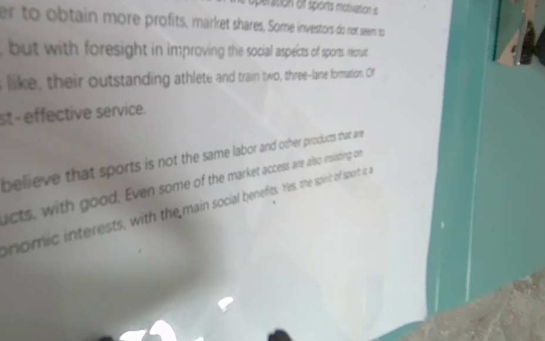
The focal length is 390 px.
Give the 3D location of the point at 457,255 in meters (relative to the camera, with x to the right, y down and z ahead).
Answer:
(0.083, 0.035, 0.211)

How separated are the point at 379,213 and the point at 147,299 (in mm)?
94

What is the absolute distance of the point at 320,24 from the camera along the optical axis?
4.74 inches

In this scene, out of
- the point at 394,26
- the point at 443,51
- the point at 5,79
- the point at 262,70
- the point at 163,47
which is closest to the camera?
the point at 5,79

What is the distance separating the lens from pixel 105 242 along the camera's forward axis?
0.089 m

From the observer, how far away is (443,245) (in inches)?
7.83

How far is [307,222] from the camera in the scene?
0.443 ft

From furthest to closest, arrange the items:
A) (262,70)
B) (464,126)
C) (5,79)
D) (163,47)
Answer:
(464,126), (262,70), (163,47), (5,79)

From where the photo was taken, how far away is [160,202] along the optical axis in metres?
0.097

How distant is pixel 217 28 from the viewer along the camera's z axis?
0.097 metres

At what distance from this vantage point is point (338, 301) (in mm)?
155

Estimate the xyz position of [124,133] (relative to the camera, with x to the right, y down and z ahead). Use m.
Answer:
(-0.035, -0.008, 0.086)

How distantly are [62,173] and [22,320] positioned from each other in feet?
0.103

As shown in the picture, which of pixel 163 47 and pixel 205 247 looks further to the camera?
pixel 205 247

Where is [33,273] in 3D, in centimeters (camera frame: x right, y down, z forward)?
(-5.2, 2.1, 7.9)

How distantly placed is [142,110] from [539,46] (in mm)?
171

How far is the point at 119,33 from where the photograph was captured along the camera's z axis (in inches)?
3.16

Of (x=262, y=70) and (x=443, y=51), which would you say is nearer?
(x=262, y=70)

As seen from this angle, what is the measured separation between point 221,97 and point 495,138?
0.516 ft

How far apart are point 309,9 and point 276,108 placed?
2.9 centimetres

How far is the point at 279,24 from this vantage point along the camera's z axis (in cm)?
11.0

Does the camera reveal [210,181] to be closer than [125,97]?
No
